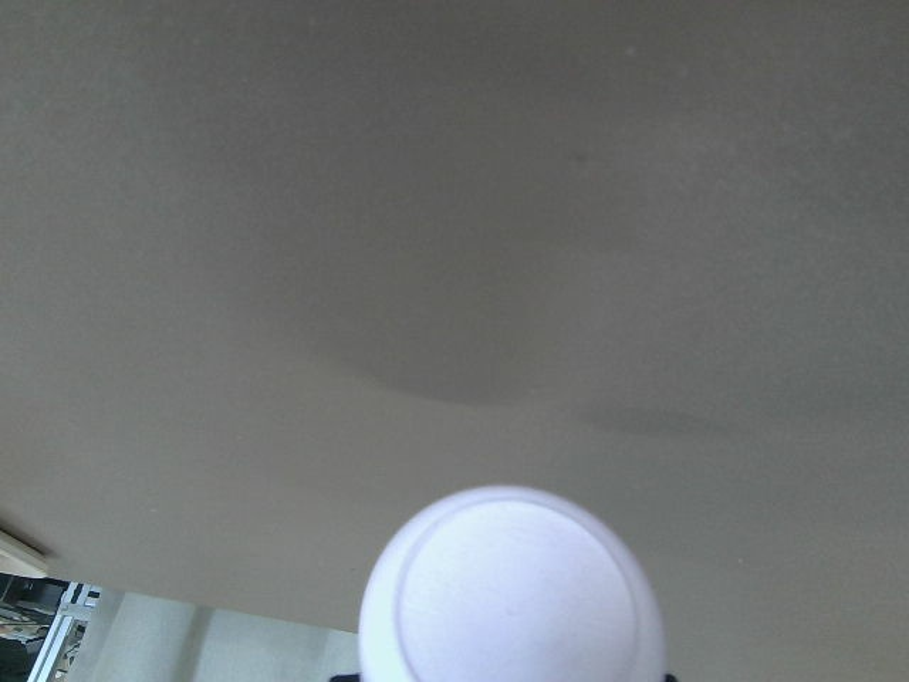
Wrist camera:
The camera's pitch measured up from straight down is 57°.
